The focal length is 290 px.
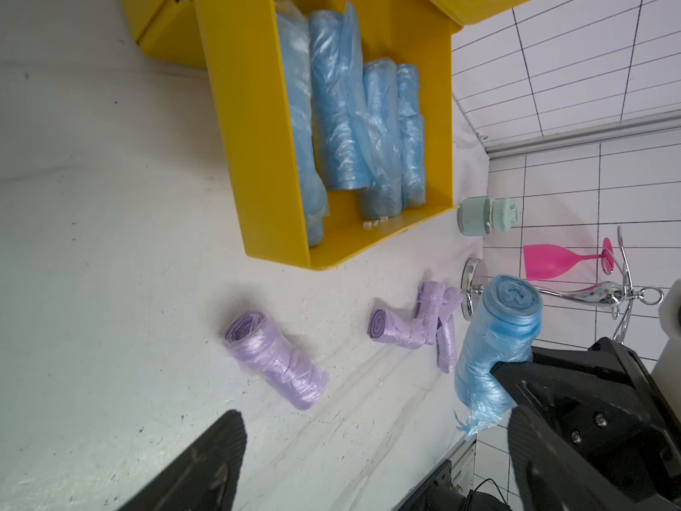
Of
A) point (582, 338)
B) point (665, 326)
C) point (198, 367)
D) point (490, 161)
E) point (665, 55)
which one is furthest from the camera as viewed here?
point (490, 161)

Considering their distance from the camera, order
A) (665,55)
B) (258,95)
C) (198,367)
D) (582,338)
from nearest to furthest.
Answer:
(258,95)
(198,367)
(665,55)
(582,338)

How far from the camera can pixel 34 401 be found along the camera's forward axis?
0.168m

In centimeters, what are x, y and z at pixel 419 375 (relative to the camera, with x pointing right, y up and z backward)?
(14.3, -20.0, -49.8)

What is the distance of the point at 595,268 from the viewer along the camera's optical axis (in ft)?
1.949

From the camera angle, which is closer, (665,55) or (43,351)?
(43,351)

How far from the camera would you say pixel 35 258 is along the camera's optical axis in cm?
16.7

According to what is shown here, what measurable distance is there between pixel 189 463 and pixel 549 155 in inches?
35.70

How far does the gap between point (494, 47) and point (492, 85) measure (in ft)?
0.309

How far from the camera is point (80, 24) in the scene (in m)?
0.176

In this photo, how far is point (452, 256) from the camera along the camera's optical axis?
592 mm

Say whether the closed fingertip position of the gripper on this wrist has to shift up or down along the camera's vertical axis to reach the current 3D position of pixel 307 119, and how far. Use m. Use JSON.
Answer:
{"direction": "up", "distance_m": 0.117}

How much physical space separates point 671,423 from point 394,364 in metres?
0.310

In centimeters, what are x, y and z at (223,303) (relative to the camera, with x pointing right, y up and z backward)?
(-9.2, -3.6, -24.0)

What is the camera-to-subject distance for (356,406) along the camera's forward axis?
1.209 ft

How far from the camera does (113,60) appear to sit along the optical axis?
18.7 centimetres

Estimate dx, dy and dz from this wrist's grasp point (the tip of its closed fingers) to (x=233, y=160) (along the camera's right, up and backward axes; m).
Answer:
(-0.064, 0.096, -0.059)

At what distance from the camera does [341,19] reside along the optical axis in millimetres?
168

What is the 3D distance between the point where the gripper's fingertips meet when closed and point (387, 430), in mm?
387

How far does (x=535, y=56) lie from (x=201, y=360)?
665 mm

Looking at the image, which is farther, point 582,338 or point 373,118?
point 582,338

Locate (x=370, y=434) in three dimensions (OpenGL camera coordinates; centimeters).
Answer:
(4.3, -23.1, -39.2)

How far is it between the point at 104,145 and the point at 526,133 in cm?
83.0

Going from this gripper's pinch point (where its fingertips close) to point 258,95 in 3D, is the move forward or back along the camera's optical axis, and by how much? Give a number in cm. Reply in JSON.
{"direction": "forward", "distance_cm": 3.4}

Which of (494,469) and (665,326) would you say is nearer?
(665,326)

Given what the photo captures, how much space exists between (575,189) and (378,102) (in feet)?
2.323

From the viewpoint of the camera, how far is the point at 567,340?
2.049 feet
